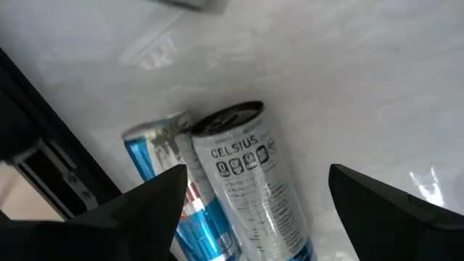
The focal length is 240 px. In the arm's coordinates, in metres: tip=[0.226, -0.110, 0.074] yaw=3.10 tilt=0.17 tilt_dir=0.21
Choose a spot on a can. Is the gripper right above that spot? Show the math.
Can: pixel (237, 148)
Spot straight below the gripper: (260, 142)
Offset right in the picture ≈ -0.013 m
Offset up in the picture ≈ -0.002 m
Picture right, in the arm's axes = (cos(yaw), sin(yaw)) = (cos(3.10), sin(3.10)) = (-0.999, 0.042)
Picture up, in the arm's axes = (-sin(yaw), cos(yaw)) = (-0.042, -0.999)
Move = offset right · picture right + offset up · picture up = -0.013 · (-0.999, 0.042) + (-0.002) · (-0.042, -0.999) = (0.013, 0.001) m
Target = tip + move = (0.226, -0.110) + (0.013, 0.001) = (0.239, -0.109) m
Length of the move = √(0.013² + 0.001²) = 0.013 m
Lined up (within 0.02 m)? 0.013 < 0.02, so yes
